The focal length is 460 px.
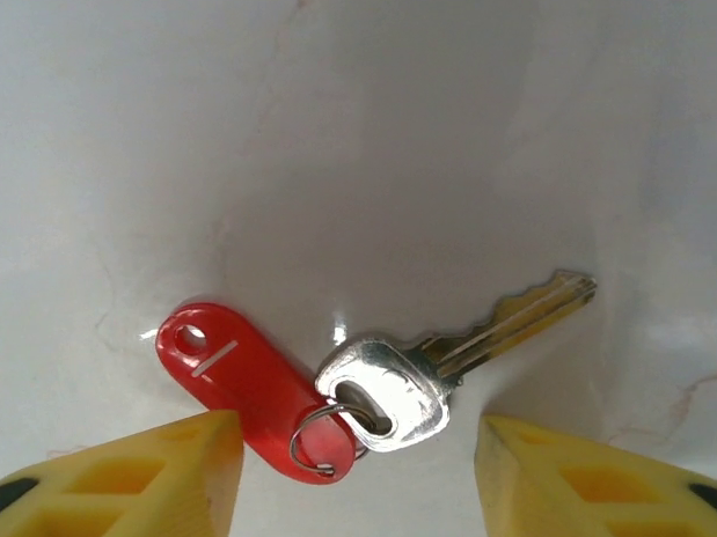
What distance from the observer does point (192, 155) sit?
0.246 feet

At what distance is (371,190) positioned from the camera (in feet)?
0.243

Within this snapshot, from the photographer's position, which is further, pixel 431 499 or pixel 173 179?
pixel 431 499

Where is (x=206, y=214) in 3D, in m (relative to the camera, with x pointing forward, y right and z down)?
(0.079, -0.027, -0.009)

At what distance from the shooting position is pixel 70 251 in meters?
0.086

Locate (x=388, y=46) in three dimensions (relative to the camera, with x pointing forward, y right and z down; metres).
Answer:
(0.065, 0.004, -0.032)

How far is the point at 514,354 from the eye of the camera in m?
0.083

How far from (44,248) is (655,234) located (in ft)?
0.355

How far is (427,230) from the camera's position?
7.6 cm

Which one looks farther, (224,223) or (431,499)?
(431,499)

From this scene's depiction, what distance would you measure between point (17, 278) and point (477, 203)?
90 mm

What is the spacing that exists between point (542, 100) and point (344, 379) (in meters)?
0.059

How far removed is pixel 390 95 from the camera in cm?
6.8

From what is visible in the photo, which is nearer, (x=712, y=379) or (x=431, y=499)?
(x=712, y=379)

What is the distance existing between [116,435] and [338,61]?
0.318 feet

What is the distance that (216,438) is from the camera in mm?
78

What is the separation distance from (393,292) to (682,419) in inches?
2.36

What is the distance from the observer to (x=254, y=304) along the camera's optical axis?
86mm

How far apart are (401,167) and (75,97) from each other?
2.14 inches

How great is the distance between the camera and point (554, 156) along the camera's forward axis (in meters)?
0.069

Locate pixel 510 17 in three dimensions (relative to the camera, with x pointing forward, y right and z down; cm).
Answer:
(6.2, 2.1, -3.4)
